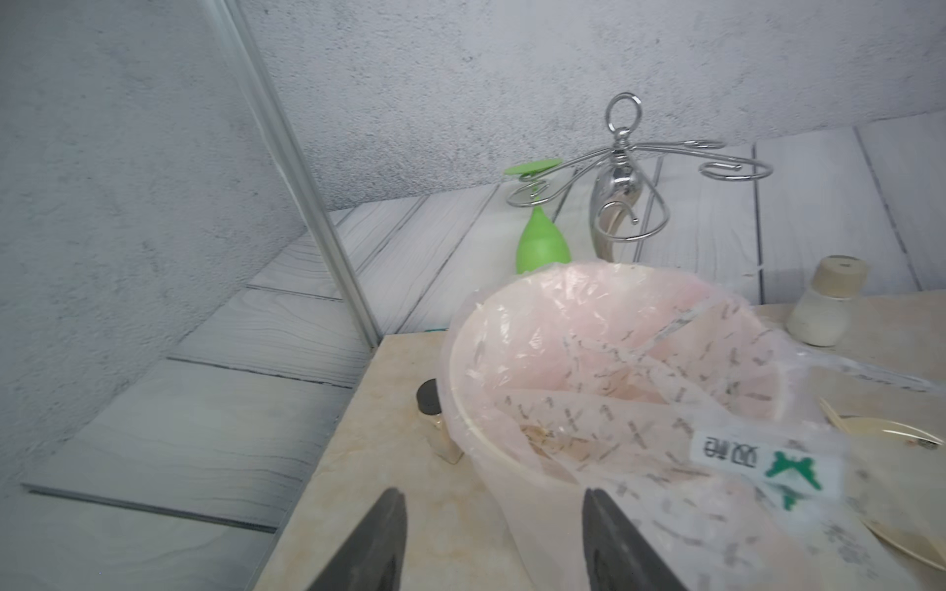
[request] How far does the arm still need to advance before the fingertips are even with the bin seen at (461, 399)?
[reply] Along the tool axis, the bin seen at (461, 399) sits beyond the tool tip by 0.089 m.
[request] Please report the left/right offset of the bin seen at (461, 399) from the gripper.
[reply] The lateral move that lines the hand up with the bin seen at (461, 399) is 0.013 m to the left.
